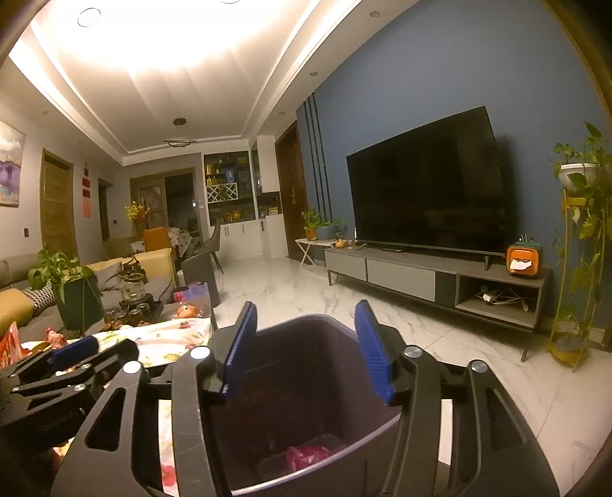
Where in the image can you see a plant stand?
[562, 267]

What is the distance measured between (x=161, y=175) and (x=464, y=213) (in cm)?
524.2

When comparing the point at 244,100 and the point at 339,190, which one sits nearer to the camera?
the point at 339,190

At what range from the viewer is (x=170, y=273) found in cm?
188.0

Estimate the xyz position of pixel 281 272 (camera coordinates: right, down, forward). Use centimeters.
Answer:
(-32.8, 29.9, 325.7)

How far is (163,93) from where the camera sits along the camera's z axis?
2.18m

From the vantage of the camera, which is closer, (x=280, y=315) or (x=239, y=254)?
(x=280, y=315)

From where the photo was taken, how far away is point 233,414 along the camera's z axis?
11.07 inches

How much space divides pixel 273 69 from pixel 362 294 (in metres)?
2.78

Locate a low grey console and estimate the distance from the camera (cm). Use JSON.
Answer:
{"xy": [440, 275], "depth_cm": 114.9}

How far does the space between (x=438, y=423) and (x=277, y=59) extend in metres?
3.08

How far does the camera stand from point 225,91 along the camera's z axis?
2631mm

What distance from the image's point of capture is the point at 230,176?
185.58 inches

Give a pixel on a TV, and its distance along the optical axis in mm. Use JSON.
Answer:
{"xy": [428, 187], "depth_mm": 1375}

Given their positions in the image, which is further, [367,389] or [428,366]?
[367,389]

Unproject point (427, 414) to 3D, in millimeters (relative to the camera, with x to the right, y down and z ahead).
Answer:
(33, 44, 46)

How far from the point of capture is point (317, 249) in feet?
10.67

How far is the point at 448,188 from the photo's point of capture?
4.059ft

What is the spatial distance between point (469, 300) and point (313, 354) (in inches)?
45.12

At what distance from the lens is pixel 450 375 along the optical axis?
0.202ft
